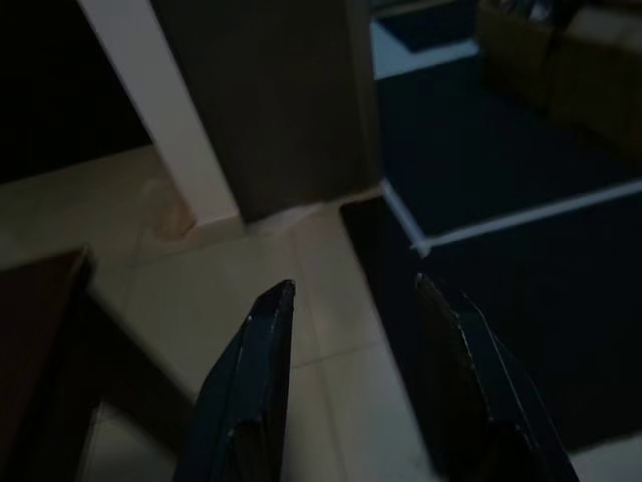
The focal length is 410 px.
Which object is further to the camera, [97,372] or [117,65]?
[117,65]

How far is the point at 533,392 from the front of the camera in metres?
0.073

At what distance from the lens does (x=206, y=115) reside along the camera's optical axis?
1132 millimetres

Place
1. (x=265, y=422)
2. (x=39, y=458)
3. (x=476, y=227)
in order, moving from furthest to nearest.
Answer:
1. (x=476, y=227)
2. (x=39, y=458)
3. (x=265, y=422)

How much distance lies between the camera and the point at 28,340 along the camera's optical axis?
24.4 cm

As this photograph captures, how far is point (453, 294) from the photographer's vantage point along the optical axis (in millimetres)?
96

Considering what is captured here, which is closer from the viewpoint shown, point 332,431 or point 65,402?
point 65,402

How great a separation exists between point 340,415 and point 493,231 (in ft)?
2.111

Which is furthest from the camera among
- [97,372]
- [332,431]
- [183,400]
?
[332,431]

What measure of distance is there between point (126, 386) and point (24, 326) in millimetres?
127

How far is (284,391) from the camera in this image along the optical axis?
0.086m

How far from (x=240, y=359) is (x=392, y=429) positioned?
2.763 feet

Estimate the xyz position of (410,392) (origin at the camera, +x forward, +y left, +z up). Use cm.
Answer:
(86.9, -18.1, -32.1)

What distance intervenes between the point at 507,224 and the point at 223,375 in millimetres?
1190

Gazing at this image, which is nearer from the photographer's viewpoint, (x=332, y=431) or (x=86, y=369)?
(x=86, y=369)

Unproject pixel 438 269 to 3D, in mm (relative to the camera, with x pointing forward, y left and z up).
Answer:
(1079, -298, -77)

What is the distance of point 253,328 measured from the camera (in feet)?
0.278

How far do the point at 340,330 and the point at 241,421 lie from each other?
0.961 meters

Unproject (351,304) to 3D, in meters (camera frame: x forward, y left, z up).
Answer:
(1.058, -0.067, -0.165)

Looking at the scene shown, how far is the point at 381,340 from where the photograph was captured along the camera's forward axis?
0.964 metres

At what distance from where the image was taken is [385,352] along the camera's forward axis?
3.083 ft

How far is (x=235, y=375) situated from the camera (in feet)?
0.246

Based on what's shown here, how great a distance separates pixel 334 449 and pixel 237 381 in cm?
84.7
